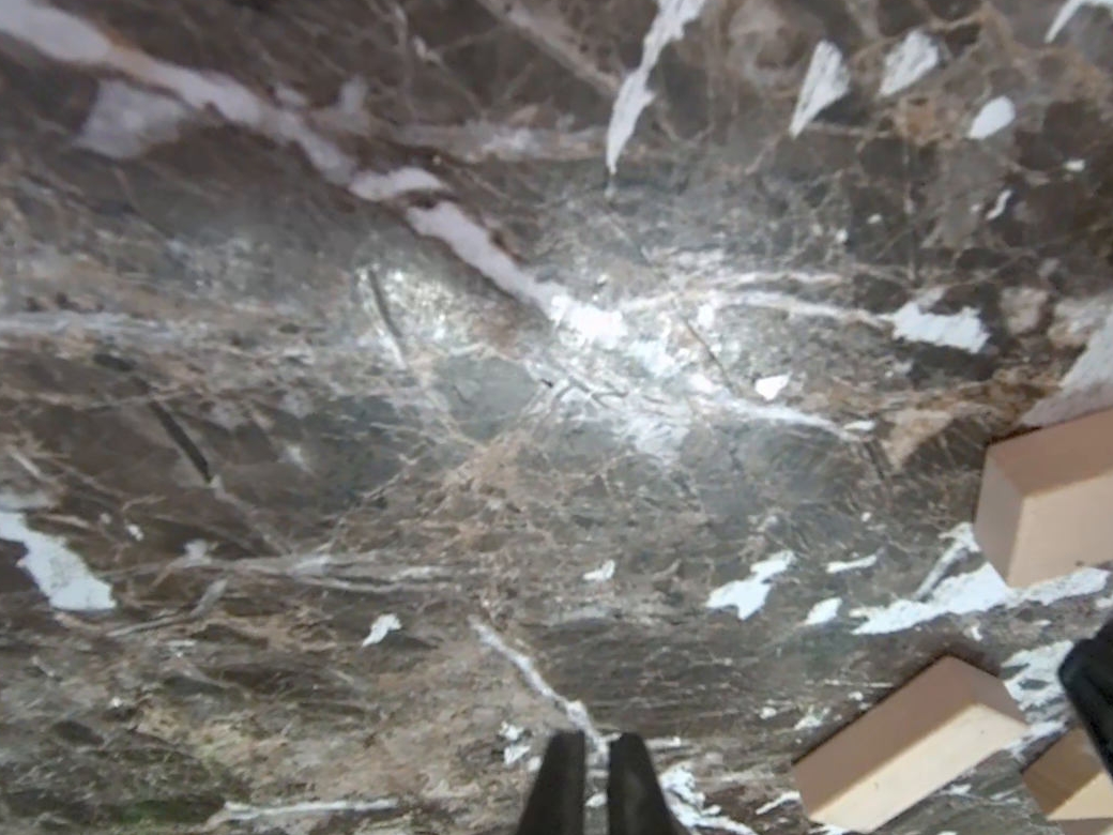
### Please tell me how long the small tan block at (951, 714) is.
Approx. 6.3 cm.

